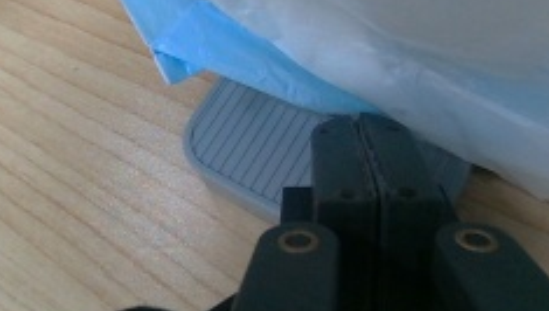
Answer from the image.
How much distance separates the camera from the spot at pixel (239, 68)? 4.2 inches
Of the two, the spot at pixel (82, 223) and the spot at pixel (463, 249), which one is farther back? the spot at pixel (82, 223)
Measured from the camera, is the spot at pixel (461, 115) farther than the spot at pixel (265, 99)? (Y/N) N
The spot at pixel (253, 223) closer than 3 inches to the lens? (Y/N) N
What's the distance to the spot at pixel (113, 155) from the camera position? 5.8 inches
